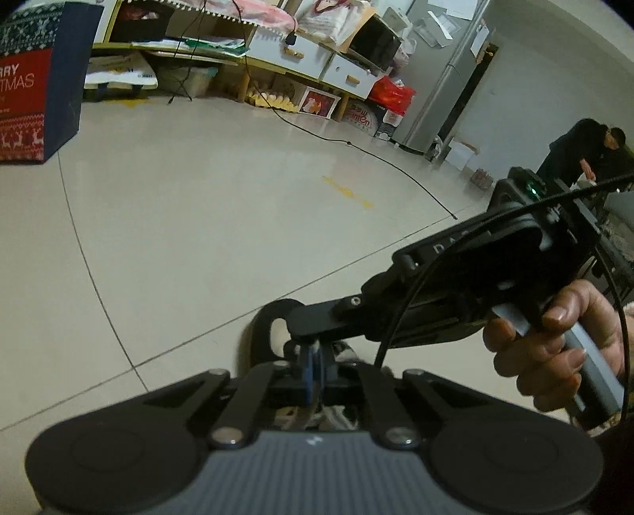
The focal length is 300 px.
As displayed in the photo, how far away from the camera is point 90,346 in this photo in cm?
20.5

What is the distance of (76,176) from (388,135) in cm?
201.7

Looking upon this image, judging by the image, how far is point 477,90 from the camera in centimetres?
281.6

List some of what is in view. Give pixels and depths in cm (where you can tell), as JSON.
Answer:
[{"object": "black cable", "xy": [356, 147]}, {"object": "shoe", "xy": [261, 329], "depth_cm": 26.1}, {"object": "fridge", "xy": [443, 79], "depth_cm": 160.0}, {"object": "person", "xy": [586, 150]}]

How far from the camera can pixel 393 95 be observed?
162.5 cm

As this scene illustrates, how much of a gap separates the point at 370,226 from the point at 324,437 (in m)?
0.60

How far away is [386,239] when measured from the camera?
62.1 cm

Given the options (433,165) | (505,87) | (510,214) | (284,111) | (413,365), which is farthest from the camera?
(505,87)

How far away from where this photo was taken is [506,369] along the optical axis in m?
0.14

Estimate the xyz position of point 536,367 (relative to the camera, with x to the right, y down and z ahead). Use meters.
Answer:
(0.125, 0.050, 0.126)

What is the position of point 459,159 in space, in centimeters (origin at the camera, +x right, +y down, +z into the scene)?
(185.6, -152.2, 321.6)

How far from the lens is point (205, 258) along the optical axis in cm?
35.3

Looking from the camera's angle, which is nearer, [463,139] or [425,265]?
[425,265]

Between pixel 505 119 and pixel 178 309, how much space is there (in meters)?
4.13

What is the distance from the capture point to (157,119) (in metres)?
0.65

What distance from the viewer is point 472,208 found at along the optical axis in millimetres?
1481

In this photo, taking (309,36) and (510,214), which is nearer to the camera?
(510,214)

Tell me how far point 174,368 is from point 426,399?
0.23 m
